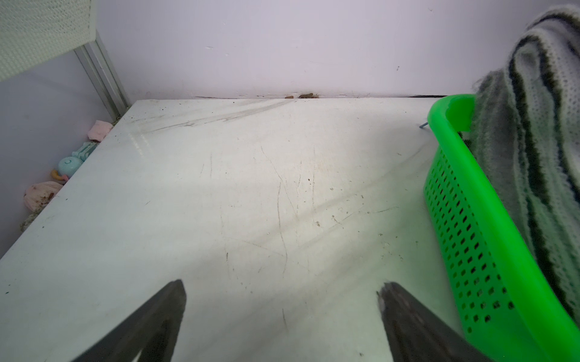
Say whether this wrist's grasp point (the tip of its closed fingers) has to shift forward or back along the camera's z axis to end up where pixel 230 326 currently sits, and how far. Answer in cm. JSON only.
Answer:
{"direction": "forward", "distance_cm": 5.6}

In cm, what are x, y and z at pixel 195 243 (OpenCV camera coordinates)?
(-8.8, 5.9, 19.5)

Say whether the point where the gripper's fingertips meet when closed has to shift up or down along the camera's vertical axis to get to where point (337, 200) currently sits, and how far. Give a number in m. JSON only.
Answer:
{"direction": "up", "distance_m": 0.026}

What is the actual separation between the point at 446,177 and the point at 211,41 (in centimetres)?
39.6

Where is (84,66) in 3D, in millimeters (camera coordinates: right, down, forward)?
(-306, -159, 306)

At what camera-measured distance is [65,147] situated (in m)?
0.277

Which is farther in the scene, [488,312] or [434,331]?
[488,312]

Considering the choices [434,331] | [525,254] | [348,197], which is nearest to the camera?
[434,331]

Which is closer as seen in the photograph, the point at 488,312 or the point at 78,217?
the point at 488,312

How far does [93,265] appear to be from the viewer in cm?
17.9

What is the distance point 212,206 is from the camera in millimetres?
225

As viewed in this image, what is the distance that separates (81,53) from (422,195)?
51.0 centimetres

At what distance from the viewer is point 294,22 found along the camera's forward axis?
34.4 cm

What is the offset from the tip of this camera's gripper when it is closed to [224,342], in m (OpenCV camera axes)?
(-0.045, 0.060, 0.050)

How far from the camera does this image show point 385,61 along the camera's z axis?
38.7 cm

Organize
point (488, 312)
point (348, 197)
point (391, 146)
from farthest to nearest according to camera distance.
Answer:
point (391, 146) > point (348, 197) > point (488, 312)

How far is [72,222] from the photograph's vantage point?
207 millimetres

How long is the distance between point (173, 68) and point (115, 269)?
0.338 m

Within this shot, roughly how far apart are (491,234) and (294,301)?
13.9 centimetres

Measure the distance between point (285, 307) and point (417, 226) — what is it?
0.159m

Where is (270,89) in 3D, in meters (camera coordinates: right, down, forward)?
(-0.033, -0.169, 0.411)

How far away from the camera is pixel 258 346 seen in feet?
0.474

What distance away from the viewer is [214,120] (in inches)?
13.63

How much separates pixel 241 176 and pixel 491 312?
9.64 inches

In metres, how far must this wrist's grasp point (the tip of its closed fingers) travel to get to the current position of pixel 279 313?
0.080

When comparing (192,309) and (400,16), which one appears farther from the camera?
(400,16)

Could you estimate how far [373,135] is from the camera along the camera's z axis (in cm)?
33.4
